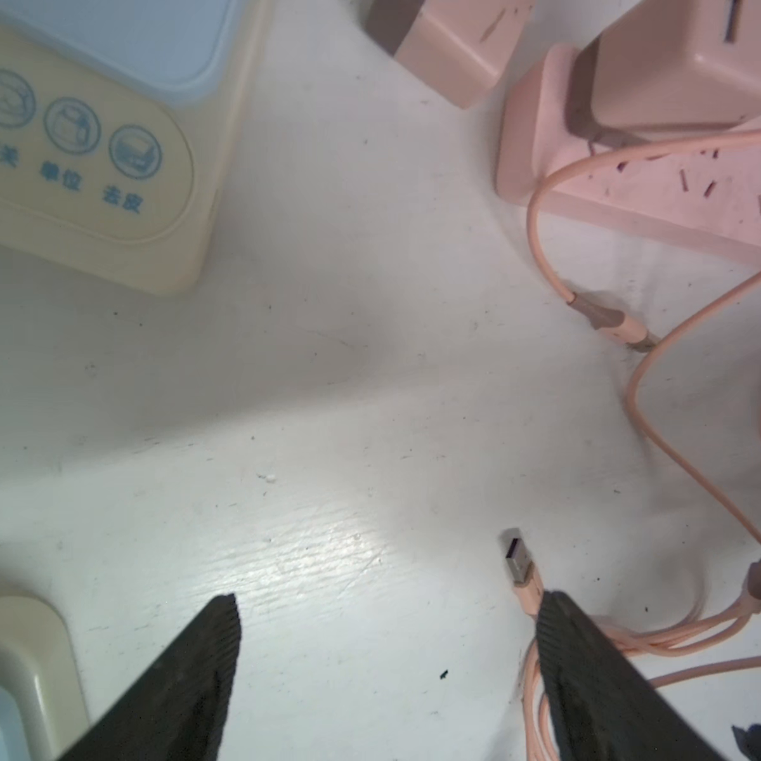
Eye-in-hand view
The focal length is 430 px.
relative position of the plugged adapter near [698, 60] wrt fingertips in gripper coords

7.3 cm right, 10.5 cm up, 6.0 cm forward.

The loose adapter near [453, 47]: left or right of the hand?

Right.

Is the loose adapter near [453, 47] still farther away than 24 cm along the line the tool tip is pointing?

No.

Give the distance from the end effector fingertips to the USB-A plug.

10.8 cm.

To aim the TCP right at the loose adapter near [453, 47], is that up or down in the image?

Up.

